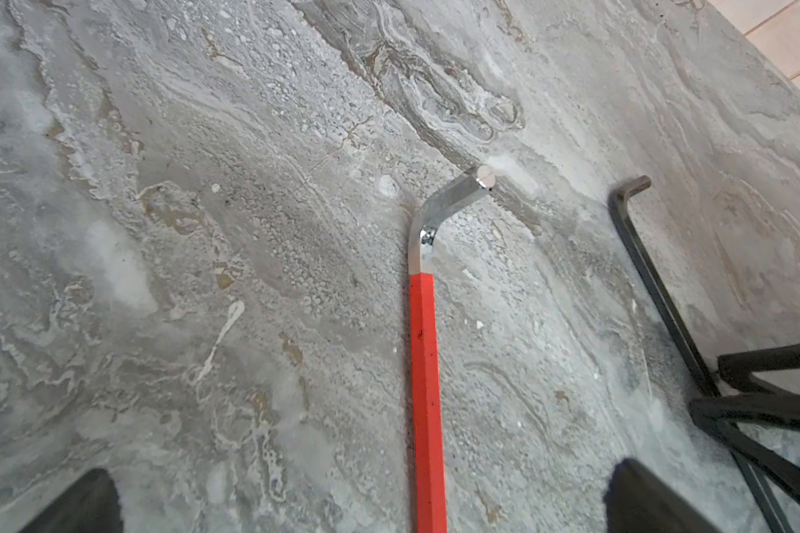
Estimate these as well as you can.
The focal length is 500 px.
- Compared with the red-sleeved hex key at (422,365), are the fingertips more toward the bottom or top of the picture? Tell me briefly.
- The fingertips are closer to the bottom edge than the red-sleeved hex key at (422,365).
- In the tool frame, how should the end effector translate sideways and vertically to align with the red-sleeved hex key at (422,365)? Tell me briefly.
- The gripper should go 2.5 cm right and 5.2 cm down.
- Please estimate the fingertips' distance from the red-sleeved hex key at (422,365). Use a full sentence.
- The red-sleeved hex key at (422,365) lies roughly 10.4 cm from the fingertips.
